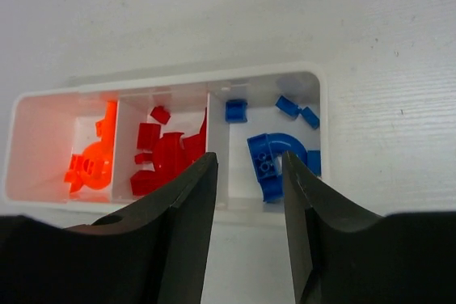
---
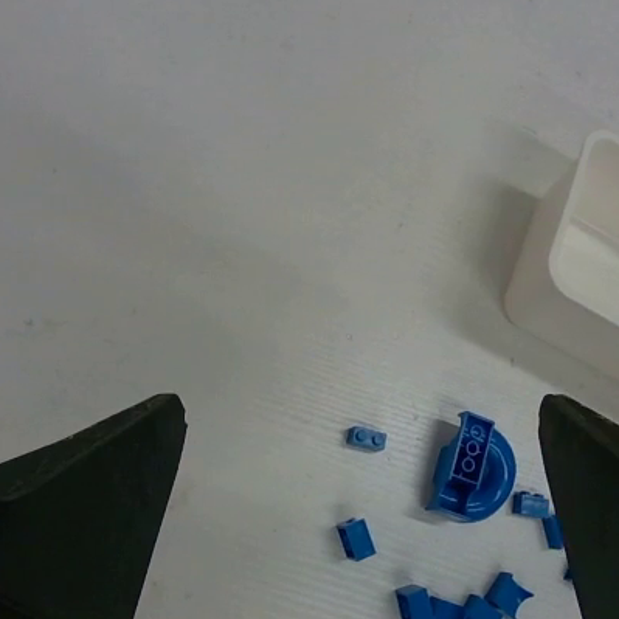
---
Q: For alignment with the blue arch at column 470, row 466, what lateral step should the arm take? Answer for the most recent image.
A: right: 4.2 cm
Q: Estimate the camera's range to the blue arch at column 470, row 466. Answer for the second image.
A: roughly 28.0 cm
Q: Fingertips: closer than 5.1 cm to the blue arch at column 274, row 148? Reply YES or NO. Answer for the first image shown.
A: NO
